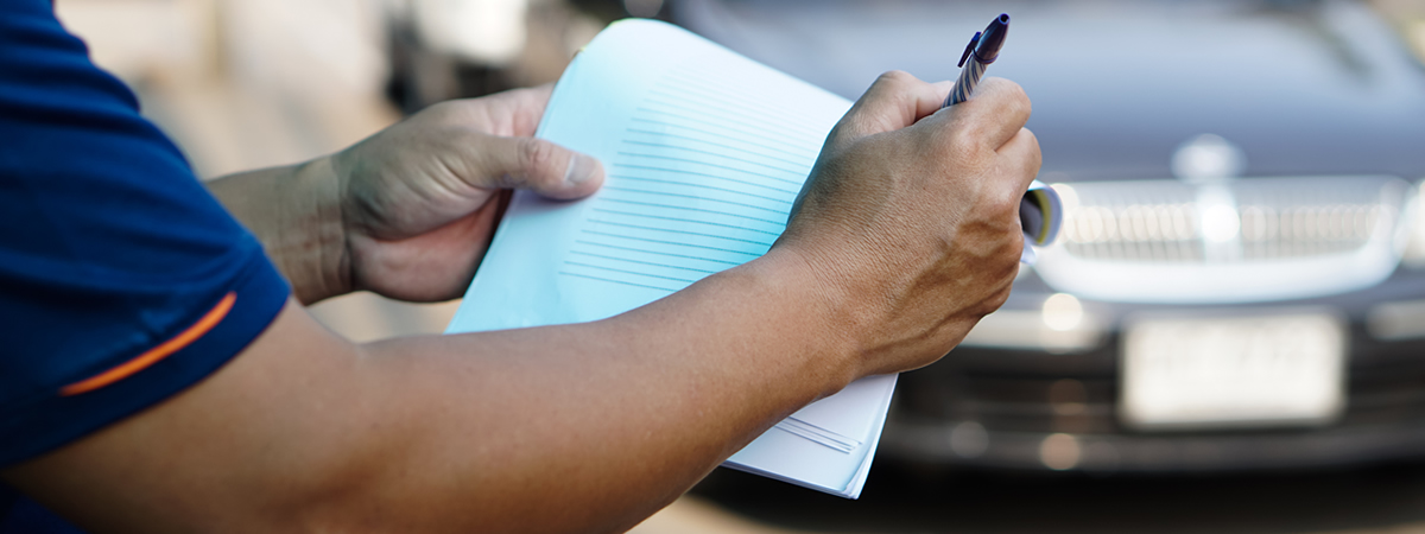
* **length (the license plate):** 0.33 m
